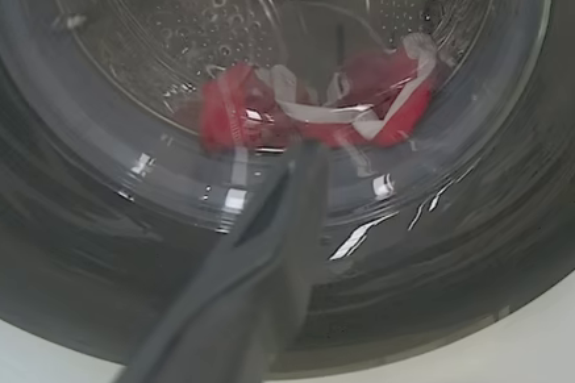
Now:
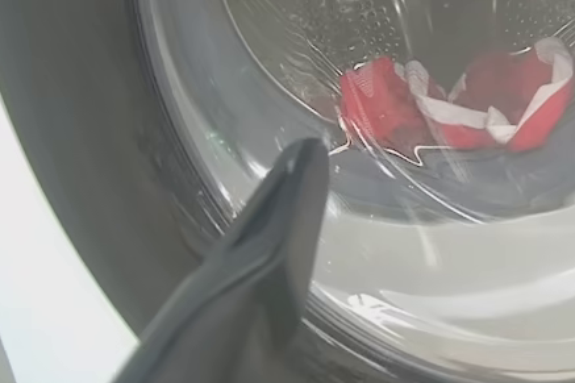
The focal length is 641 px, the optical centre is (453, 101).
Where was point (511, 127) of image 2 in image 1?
[378, 122]
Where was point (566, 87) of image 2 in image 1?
[428, 81]
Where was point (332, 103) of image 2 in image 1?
[195, 115]
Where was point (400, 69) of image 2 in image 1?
[264, 74]
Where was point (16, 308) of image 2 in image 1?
out of view
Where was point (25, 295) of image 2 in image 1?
out of view
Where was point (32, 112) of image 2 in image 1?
out of view
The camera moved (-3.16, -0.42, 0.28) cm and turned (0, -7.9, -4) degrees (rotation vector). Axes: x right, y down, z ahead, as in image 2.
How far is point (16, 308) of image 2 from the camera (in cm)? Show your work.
In image 1: out of view, so can't triangulate
Depth ~ 43.8 cm
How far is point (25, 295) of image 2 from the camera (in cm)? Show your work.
In image 1: out of view, so can't triangulate
Depth ~ 43.3 cm
